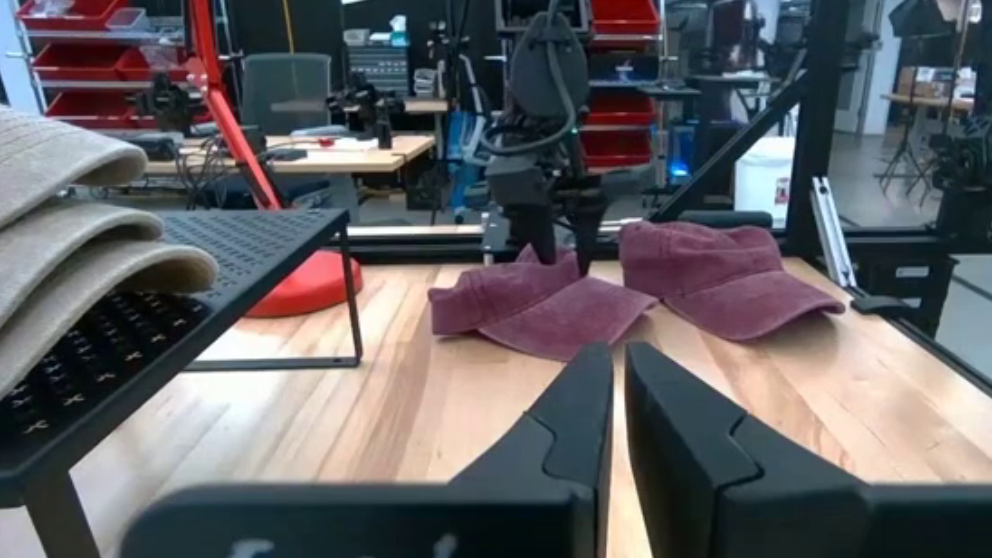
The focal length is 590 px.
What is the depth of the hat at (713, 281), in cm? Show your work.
Physical size: about 19.1 cm
Edges: (624, 276), (810, 287)
Size in pixels = sqrt((810 - 624)^2 + (287 - 276)^2) = 186 px
Distance from the camera = focal length * physical size / size in pixels = 590 * 19.1 / 186 = 60.6 cm
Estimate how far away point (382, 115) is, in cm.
251.3
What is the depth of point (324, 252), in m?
0.711
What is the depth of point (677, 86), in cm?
433.0
